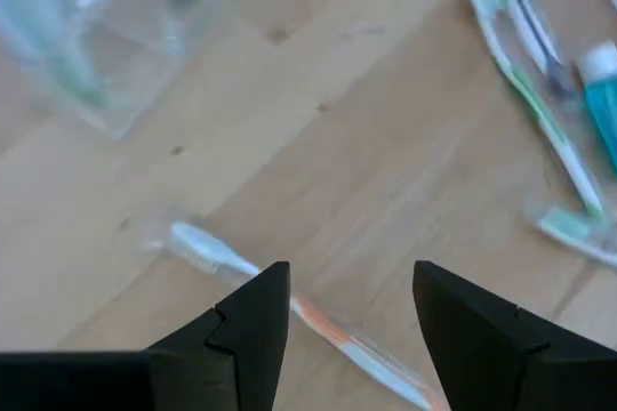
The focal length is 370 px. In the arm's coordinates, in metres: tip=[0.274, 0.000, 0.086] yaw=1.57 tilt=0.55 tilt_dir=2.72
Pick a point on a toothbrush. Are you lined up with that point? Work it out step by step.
Toothbrush: at (194, 244)
Where the gripper would land: (294, 269)
Error right in the picture ≈ -0.051 m
Error up in the picture ≈ 0.013 m
Picture right, in the arm's axes = (cos(yaw), sin(yaw)) = (cos(1.57), sin(1.57)) = (0.001, 1.000)
Picture up, in the arm's axes = (-sin(yaw), cos(yaw)) = (-1.000, 0.001)
Move = error right · picture right + error up · picture up = -0.051 · (0.001, 1.000) + 0.013 · (-1.000, 0.001) = (-0.013, -0.051) m
Goal = tip + move = (0.274, 0.000) + (-0.013, -0.051) = (0.261, -0.051) m
Distance to move = √((-0.013)² + (-0.051)²) = 0.053 m
Lined up (within 0.02 m)? 0.053 ≥ 0.02, so no
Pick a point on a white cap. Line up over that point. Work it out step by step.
White cap: at (601, 63)
Where the gripper would land: (294, 269)
Error right in the picture ≈ 0.196 m
Error up in the picture ≈ 0.130 m
Picture right, in the arm's axes = (cos(yaw), sin(yaw)) = (cos(1.57), sin(1.57)) = (0.001, 1.000)
Picture up, in the arm's axes = (-sin(yaw), cos(yaw)) = (-1.000, 0.001)
Move = error right · picture right + error up · picture up = 0.196 · (0.001, 1.000) + 0.130 · (-1.000, 0.001) = (-0.130, 0.196) m
Goal = tip + move = (0.274, 0.000) + (-0.130, 0.196) = (0.144, 0.196) m
Distance to move = √((-0.130)² + 0.196²) = 0.235 m
Lined up already (within 0.02 m)? 0.235 ≥ 0.02, so no
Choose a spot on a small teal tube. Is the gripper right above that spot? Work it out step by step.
Small teal tube: at (614, 102)
Where the gripper would land: (294, 269)
Error right in the picture ≈ 0.203 m
Error up in the picture ≈ 0.104 m
Picture right, in the arm's axes = (cos(yaw), sin(yaw)) = (cos(1.57), sin(1.57)) = (0.001, 1.000)
Picture up, in the arm's axes = (-sin(yaw), cos(yaw)) = (-1.000, 0.001)
Move = error right · picture right + error up · picture up = 0.203 · (0.001, 1.000) + 0.104 · (-1.000, 0.001) = (-0.104, 0.203) m
Goal = tip + move = (0.274, 0.000) + (-0.104, 0.203) = (0.170, 0.203) m
Distance to move = √((-0.104)² + 0.203²) = 0.228 m
Lined up (within 0.02 m)? 0.228 ≥ 0.02, so no
